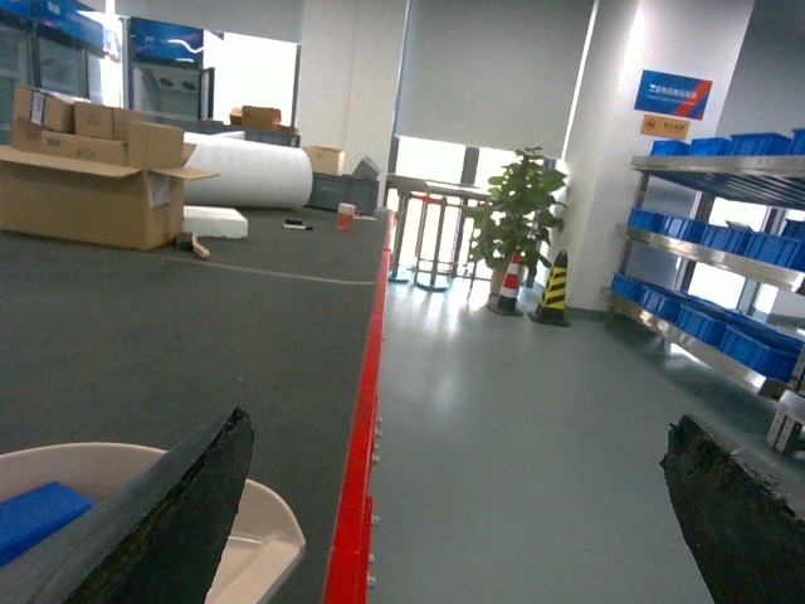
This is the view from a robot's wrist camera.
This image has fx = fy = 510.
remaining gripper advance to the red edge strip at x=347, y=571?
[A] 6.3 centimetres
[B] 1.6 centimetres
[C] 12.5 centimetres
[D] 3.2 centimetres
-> [C]
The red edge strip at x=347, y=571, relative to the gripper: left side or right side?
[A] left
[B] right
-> [A]
